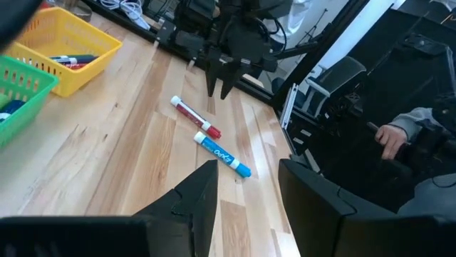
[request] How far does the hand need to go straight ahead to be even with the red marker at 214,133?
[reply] 32.9 centimetres
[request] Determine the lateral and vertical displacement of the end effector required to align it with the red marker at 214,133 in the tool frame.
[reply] 4.0 centimetres left / 10.4 centimetres down
